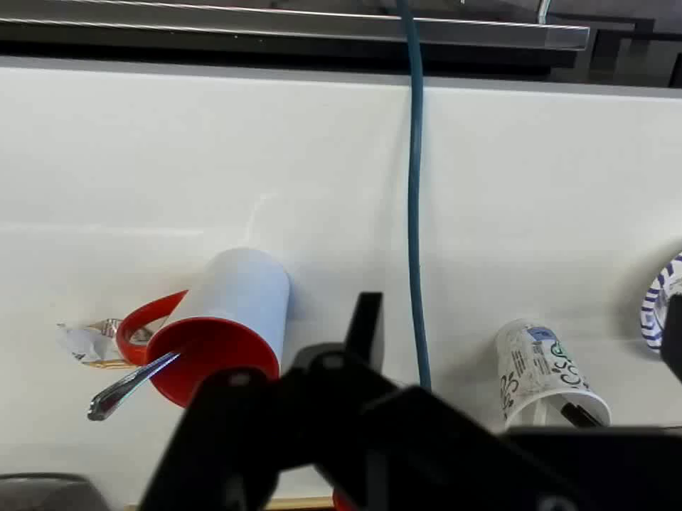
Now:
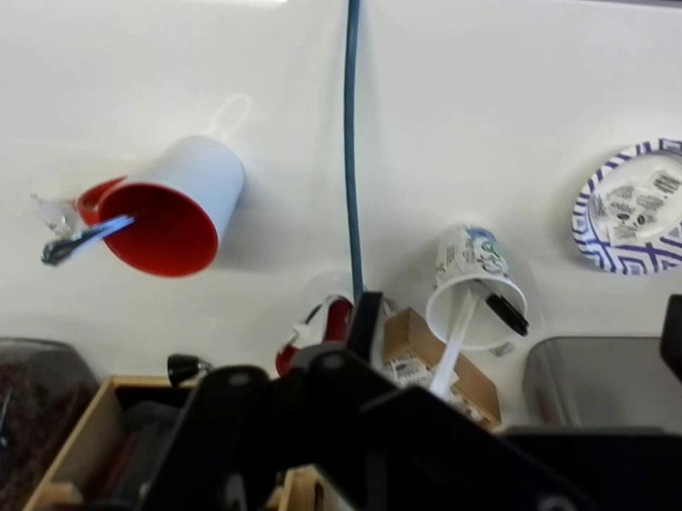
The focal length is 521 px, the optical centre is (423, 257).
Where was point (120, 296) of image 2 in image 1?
[143, 419]
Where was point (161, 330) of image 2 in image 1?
hidden
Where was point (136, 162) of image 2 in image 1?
[171, 280]
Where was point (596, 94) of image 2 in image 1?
[659, 187]
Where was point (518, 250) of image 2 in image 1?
[577, 344]
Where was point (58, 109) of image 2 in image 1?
[88, 230]
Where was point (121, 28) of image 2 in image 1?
[165, 147]
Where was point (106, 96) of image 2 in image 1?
[142, 215]
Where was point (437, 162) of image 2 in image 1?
[494, 262]
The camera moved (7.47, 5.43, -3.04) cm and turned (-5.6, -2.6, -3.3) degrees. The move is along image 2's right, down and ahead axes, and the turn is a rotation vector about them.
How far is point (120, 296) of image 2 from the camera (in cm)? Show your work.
Match in image 1: (143, 419)
Lens distortion: small
Without the rotation = (143, 419) rotated by (5.6, 2.6, 3.3) degrees = (172, 347)
Shift in x = 172 - 120 = 52 px
Pixels from centre = 172 - 423 = -251 px
Depth = (focal length * move right - pixels from centre * move ahead) / shift = (521 * 7.47 - (-251) * (-3.04)) / 52 = (3891.87 - 763.04) / 52 = 3128.83 / 52 = 60.2 cm
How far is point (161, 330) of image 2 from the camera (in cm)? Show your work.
Match in image 1: hidden, so can't triangulate
Depth by eye ~ 63.0 cm
